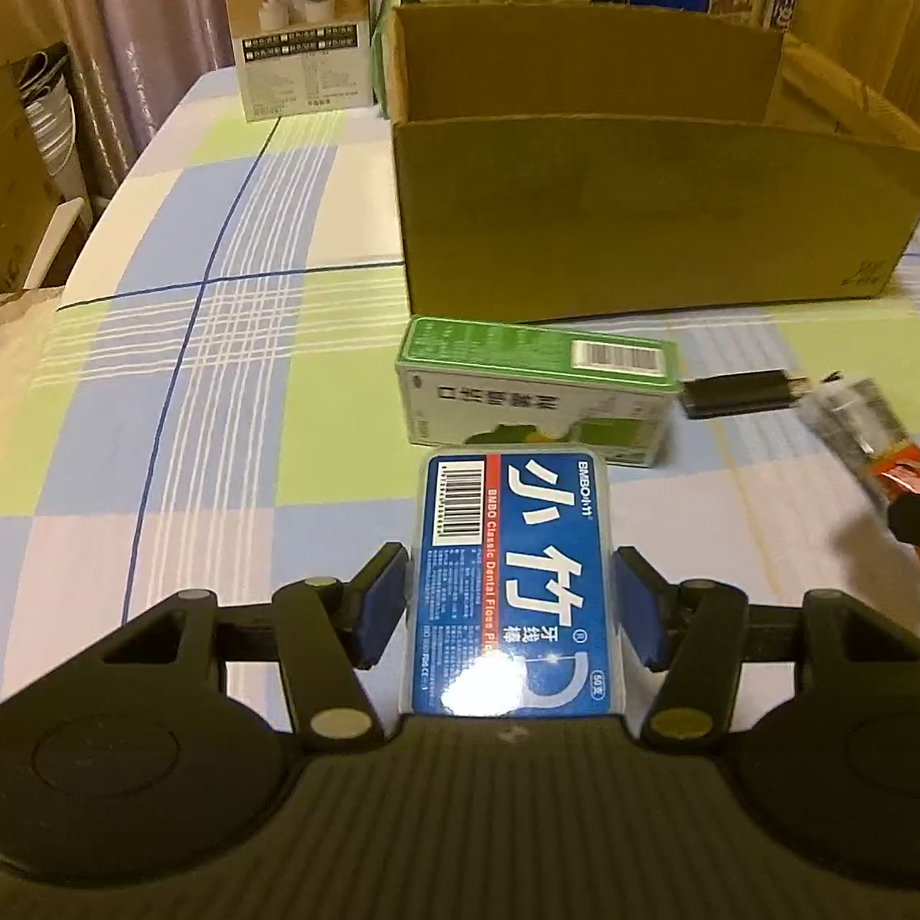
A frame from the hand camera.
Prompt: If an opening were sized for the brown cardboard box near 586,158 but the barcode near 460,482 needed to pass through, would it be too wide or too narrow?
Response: Too wide.

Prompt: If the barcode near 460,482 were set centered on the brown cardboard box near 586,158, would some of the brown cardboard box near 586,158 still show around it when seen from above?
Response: Yes.

